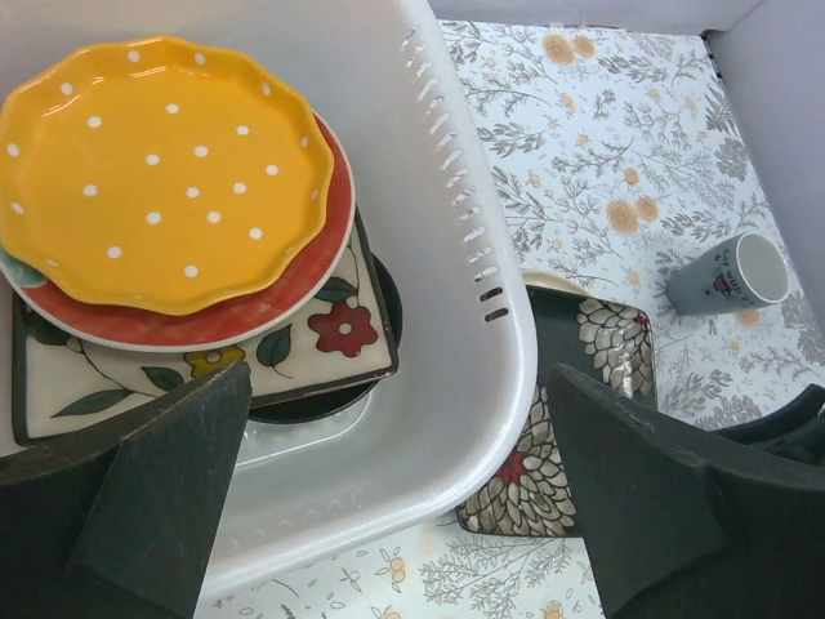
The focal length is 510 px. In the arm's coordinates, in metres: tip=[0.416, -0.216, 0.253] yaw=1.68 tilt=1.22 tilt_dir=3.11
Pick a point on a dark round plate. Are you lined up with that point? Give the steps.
Dark round plate: at (313, 406)
Spot straight below the gripper: (280, 435)
Gap right in the picture ≈ 0.010 m
Gap up in the picture ≈ 0.013 m
Picture right, in the arm's axes = (cos(yaw), sin(yaw)) = (cos(1.68), sin(1.68)) = (-0.109, 0.994)
Picture up, in the arm's axes = (-sin(yaw), cos(yaw)) = (-0.994, -0.109)
Move = gap right × picture right + gap up × picture up = 0.010 × (-0.109, 0.994) + 0.013 × (-0.994, -0.109) = (-0.014, 0.009) m
Target = tip + move = (0.416, -0.216) + (-0.014, 0.009) = (0.402, -0.207) m
Length of the move = √((-0.014)² + 0.009²) = 0.017 m
Lined up (within 0.02 m)? 0.017 < 0.02, so yes
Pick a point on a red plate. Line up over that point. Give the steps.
Red plate: at (233, 321)
Spot straight below the gripper: (280, 435)
Gap right in the picture ≈ -0.042 m
Gap up in the picture ≈ 0.056 m
Picture right, in the arm's axes = (cos(yaw), sin(yaw)) = (cos(1.68), sin(1.68)) = (-0.109, 0.994)
Picture up, in the arm's axes = (-sin(yaw), cos(yaw)) = (-0.994, -0.109)
Move = gap right × picture right + gap up × picture up = -0.042 × (-0.109, 0.994) + 0.056 × (-0.994, -0.109) = (-0.051, -0.048) m
Target = tip + move = (0.416, -0.216) + (-0.051, -0.048) = (0.365, -0.264) m
Length of the move = √((-0.051)² + (-0.048)²) = 0.070 m
Lined up to begin with (within 0.02 m)? 0.070 ≥ 0.02, so no
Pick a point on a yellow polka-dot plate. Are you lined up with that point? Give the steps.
Yellow polka-dot plate: at (168, 170)
Spot straight below the gripper: (280, 435)
Gap right in the picture ≈ -0.092 m
Gap up in the picture ≈ 0.151 m
Picture right, in the arm's axes = (cos(yaw), sin(yaw)) = (cos(1.68), sin(1.68)) = (-0.109, 0.994)
Picture up, in the arm's axes = (-sin(yaw), cos(yaw)) = (-0.994, -0.109)
Move = gap right × picture right + gap up × picture up = -0.092 × (-0.109, 0.994) + 0.151 × (-0.994, -0.109) = (-0.140, -0.108) m
Target = tip + move = (0.416, -0.216) + (-0.140, -0.108) = (0.276, -0.324) m
Length of the move = √((-0.140)² + (-0.108)²) = 0.177 m
Lined up (within 0.02 m)? 0.177 ≥ 0.02, so no
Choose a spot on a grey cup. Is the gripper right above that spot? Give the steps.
Grey cup: at (740, 276)
Spot straight below the gripper: (280, 435)
Gap right in the picture ≈ 0.367 m
Gap up in the picture ≈ 0.141 m
Picture right, in the arm's axes = (cos(yaw), sin(yaw)) = (cos(1.68), sin(1.68)) = (-0.109, 0.994)
Picture up, in the arm's axes = (-sin(yaw), cos(yaw)) = (-0.994, -0.109)
Move = gap right × picture right + gap up × picture up = 0.367 × (-0.109, 0.994) + 0.141 × (-0.994, -0.109) = (-0.180, 0.349) m
Target = tip + move = (0.416, -0.216) + (-0.180, 0.349) = (0.236, 0.133) m
Length of the move = √((-0.180)² + 0.349²) = 0.393 m
Lined up (within 0.02 m)? 0.393 ≥ 0.02, so no
